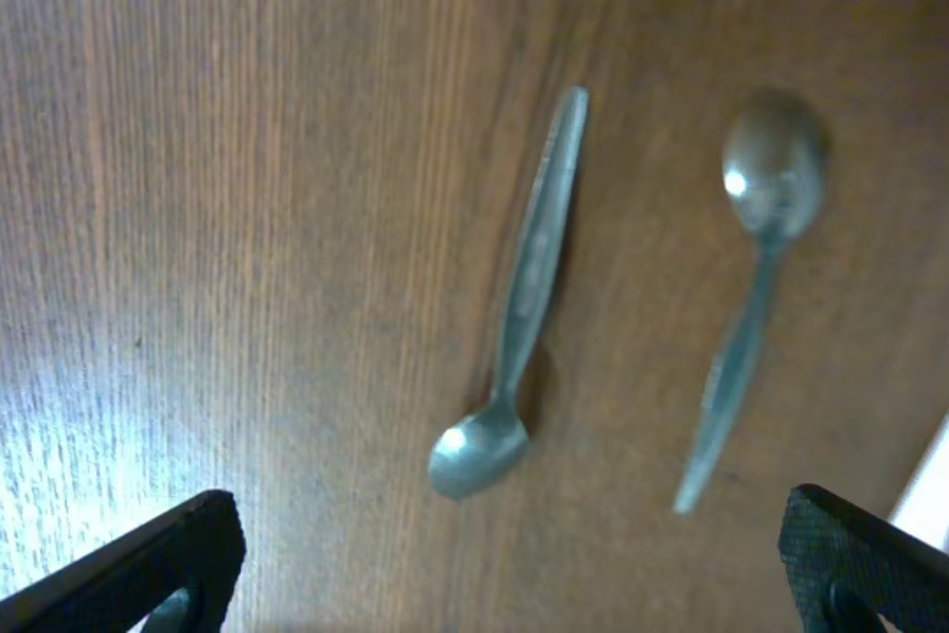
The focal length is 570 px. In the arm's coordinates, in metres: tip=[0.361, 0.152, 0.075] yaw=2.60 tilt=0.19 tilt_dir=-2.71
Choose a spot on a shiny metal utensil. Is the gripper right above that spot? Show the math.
Shiny metal utensil: at (482, 447)
Going straight down, the gripper lands at: (483, 346)
Gap right in the image ≈ -0.002 m
Gap up in the image ≈ -0.028 m
Image right, in the arm's axes = (cos(yaw), sin(yaw)) = (cos(2.60), sin(2.60)) = (-0.857, 0.516)
Image up, in the arm's axes = (-sin(yaw), cos(yaw)) = (-0.516, -0.857)
Move = gap right × image right + gap up × image up = -0.002 × (-0.857, 0.516) + (-0.028) × (-0.516, -0.857) = (0.016, 0.023) m
Goal = tip + move = (0.361, 0.152) + (0.016, 0.023) = (0.377, 0.175) m
Length of the move = √(0.016² + 0.023²) = 0.028 m
Lined up (within 0.02 m)? 0.028 ≥ 0.02, so no
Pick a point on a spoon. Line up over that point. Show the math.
Spoon: at (774, 157)
Going straight down, the gripper lands at: (483, 346)
Gap right in the image ≈ 0.085 m
Gap up in the image ≈ 0.057 m
Image right, in the arm's axes = (cos(yaw), sin(yaw)) = (cos(2.60), sin(2.60)) = (-0.857, 0.516)
Image up, in the arm's axes = (-sin(yaw), cos(yaw)) = (-0.516, -0.857)
Move = gap right × image right + gap up × image up = 0.085 × (-0.857, 0.516) + 0.057 × (-0.516, -0.857) = (-0.102, -0.005) m
Goal = tip + move = (0.361, 0.152) + (-0.102, -0.005) = (0.259, 0.147) m
Length of the move = √((-0.102)² + (-0.005)²) = 0.102 m
Lined up before the move (within 0.02 m)? 0.102 ≥ 0.02, so no
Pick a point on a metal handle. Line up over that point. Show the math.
Metal handle: at (543, 225)
Going straight down, the gripper lands at: (483, 346)
Gap right in the image ≈ 0.017 m
Gap up in the image ≈ 0.038 m
Image right, in the arm's axes = (cos(yaw), sin(yaw)) = (cos(2.60), sin(2.60)) = (-0.857, 0.516)
Image up, in the arm's axes = (-sin(yaw), cos(yaw)) = (-0.516, -0.857)
Move = gap right × image right + gap up × image up = 0.017 × (-0.857, 0.516) + 0.038 × (-0.516, -0.857) = (-0.034, -0.024) m
Goal = tip + move = (0.361, 0.152) + (-0.034, -0.024) = (0.327, 0.128) m
Length of the move = √((-0.034)² + (-0.024)²) = 0.042 m
Lined up before the move (within 0.02 m)? 0.042 ≥ 0.02, so no
